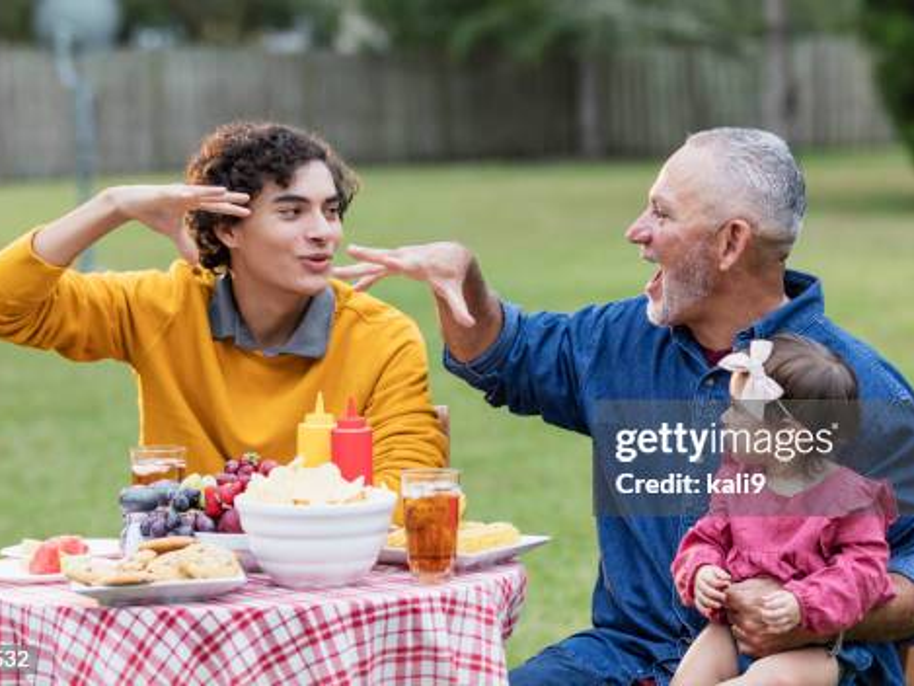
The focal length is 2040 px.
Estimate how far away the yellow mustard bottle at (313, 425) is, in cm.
425.8
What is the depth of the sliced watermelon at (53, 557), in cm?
409.4
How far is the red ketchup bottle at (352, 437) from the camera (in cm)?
419.1
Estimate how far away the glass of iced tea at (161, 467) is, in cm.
430.5
